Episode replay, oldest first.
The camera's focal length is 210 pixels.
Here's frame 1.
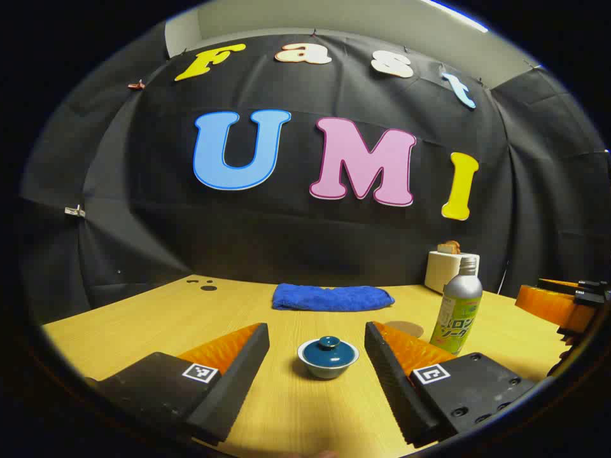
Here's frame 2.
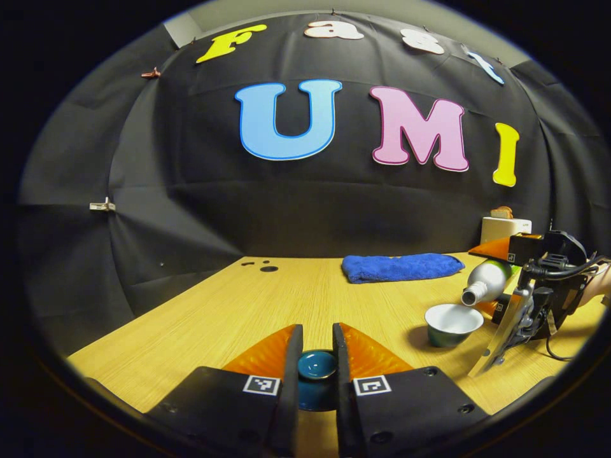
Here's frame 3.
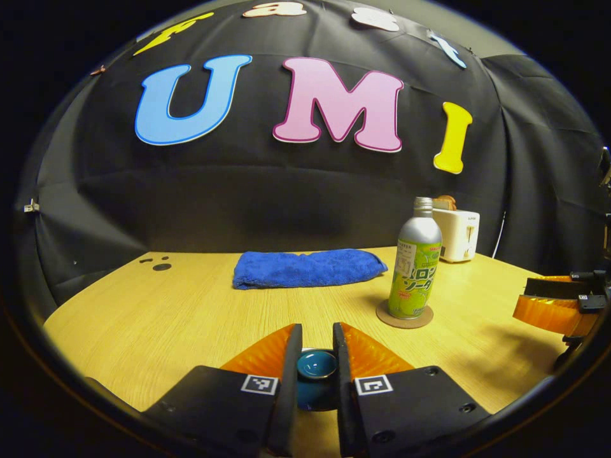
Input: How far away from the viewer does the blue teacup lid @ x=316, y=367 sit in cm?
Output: 9.0
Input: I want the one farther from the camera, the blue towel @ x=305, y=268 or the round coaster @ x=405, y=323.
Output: blue towel
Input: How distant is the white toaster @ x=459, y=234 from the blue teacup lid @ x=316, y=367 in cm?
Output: 57.5
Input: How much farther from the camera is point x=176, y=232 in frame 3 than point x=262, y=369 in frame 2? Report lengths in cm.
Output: 44.3
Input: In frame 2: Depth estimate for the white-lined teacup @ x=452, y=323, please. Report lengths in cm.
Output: 18.9
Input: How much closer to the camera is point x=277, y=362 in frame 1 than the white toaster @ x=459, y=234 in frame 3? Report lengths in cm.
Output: 21.3
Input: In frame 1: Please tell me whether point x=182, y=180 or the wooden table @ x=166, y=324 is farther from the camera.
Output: point x=182, y=180
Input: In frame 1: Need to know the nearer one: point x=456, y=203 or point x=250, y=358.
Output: point x=250, y=358
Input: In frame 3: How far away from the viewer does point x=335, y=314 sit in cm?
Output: 28.7
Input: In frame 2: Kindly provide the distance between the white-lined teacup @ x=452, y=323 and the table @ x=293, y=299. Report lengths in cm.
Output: 29.2
